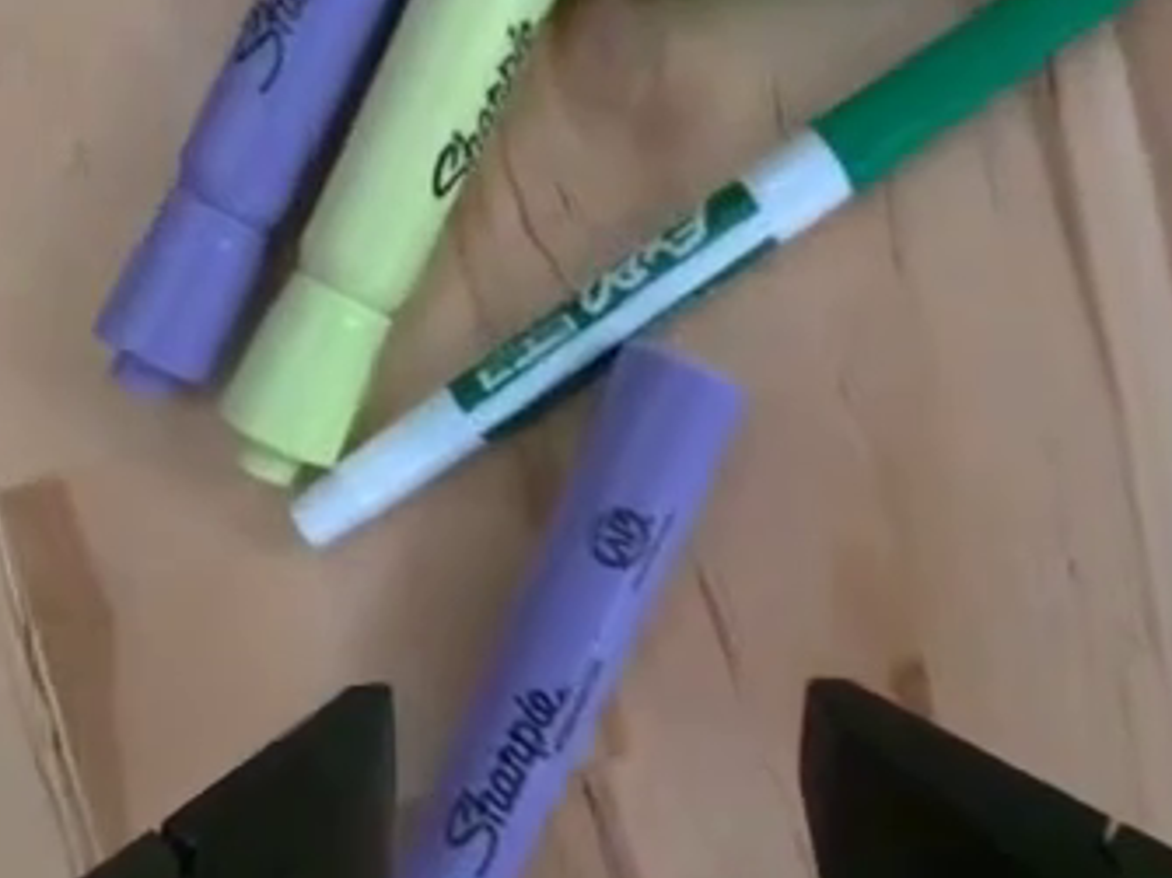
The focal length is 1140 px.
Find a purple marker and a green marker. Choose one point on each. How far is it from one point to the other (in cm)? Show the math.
Purple marker: at (666, 425), depth ≈ 15.3 cm
Green marker: at (991, 54), depth ≈ 14.7 cm
Difference across the image ≈ 6.4 cm
Depth difference = 15.3 - 14.7 = 0.6 cm
Distance = √(difference across the image² + depth difference²) = √(6.4² + 0.6²) = 6.4 cm
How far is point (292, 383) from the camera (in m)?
0.16
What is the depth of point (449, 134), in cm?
15.2
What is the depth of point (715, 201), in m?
0.15
